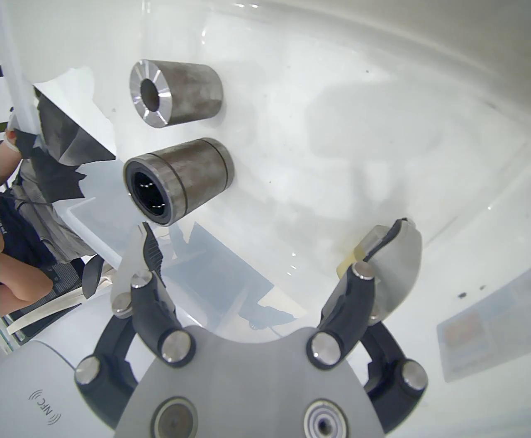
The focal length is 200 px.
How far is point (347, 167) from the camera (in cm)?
12.9
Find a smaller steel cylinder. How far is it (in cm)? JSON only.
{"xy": [170, 181], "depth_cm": 12.6}
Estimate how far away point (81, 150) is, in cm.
44.2
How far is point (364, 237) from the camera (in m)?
0.136
